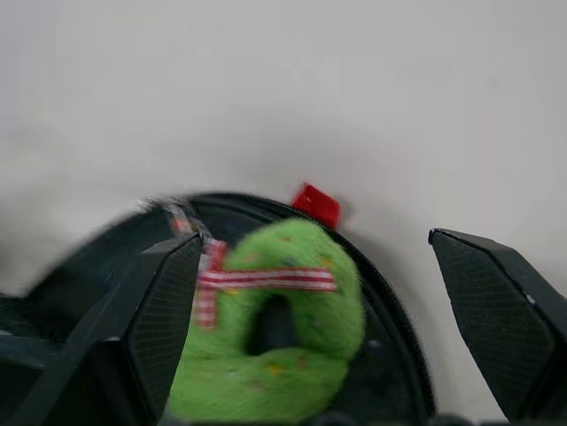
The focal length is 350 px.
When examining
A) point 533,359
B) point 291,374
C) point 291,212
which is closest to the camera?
point 533,359

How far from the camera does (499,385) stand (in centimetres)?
7.2

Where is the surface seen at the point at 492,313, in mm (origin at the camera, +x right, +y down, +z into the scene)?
(46, 22, 75)

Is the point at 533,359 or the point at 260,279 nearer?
the point at 533,359

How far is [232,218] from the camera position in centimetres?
16.2

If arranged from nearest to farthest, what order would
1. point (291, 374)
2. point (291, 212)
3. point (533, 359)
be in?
point (533, 359)
point (291, 374)
point (291, 212)

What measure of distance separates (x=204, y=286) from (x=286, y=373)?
0.145 feet

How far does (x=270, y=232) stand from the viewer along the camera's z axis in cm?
14.2

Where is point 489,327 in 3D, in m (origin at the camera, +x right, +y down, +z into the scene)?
(0.046, 0.025, 0.076)

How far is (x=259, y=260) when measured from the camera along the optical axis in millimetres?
136

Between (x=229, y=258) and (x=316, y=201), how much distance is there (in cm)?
5.1

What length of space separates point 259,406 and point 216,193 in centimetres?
9.6

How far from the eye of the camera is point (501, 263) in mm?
74

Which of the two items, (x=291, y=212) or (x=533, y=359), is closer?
(x=533, y=359)

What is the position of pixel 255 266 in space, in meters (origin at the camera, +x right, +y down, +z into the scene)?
(-0.009, 0.021, 0.135)

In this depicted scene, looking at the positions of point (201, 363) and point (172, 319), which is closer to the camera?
point (172, 319)

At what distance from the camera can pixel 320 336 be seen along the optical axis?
12.8cm

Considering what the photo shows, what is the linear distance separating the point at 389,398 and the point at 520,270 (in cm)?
7.6

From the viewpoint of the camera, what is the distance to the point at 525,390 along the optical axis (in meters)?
0.065

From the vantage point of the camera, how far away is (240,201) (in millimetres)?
166

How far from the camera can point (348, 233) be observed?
164mm

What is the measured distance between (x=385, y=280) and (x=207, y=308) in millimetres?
76

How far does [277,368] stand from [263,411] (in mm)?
14
